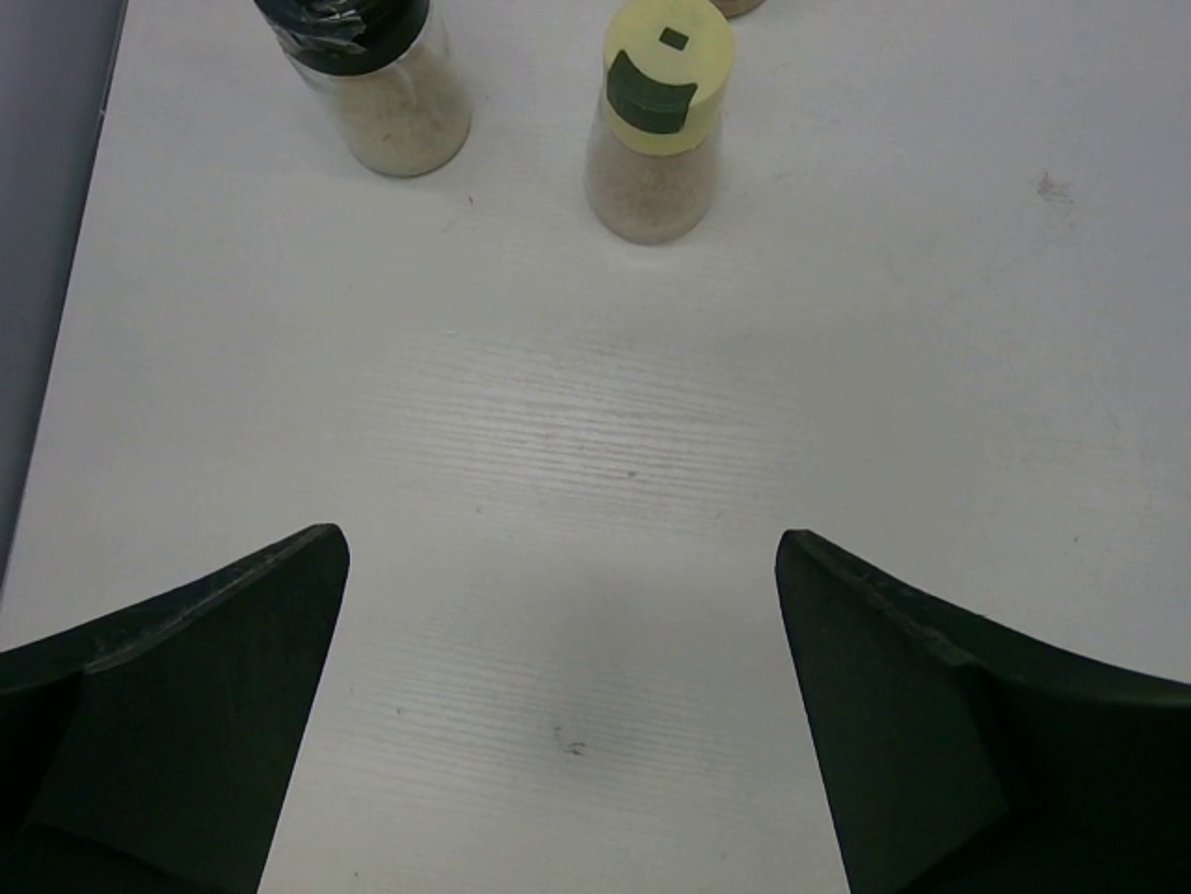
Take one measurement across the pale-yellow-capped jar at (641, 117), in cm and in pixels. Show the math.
True size: about 4.8 cm
Edge pixels: (597, 111), (721, 128)
Size in pixels = sqrt((721 - 597)^2 + (128 - 111)^2) = 125 px
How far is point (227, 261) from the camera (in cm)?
35.9
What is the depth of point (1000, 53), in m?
0.36
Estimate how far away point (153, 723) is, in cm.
8.5
